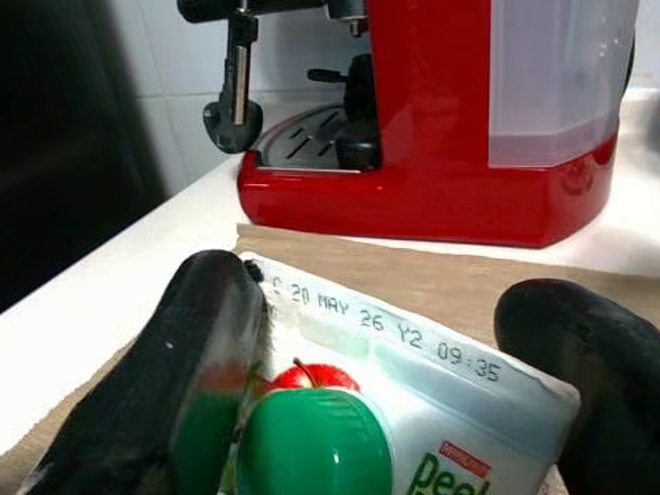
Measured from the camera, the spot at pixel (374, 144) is 34 centimetres away.
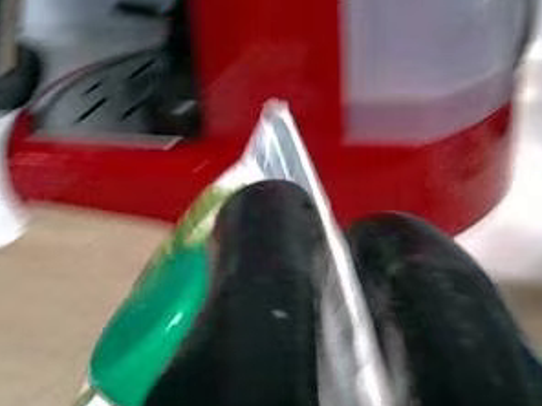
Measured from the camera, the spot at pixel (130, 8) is 48 centimetres away.
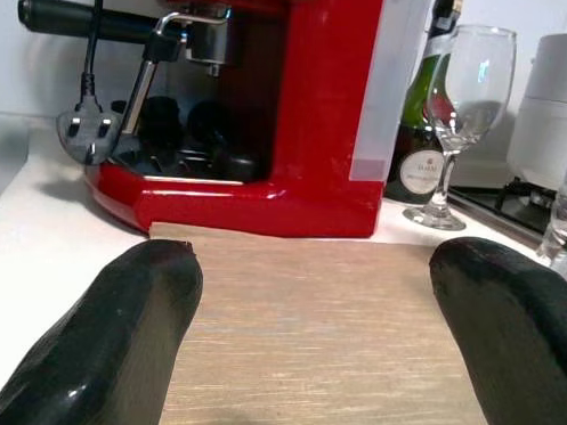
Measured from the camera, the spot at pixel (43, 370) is 6 centimetres away.
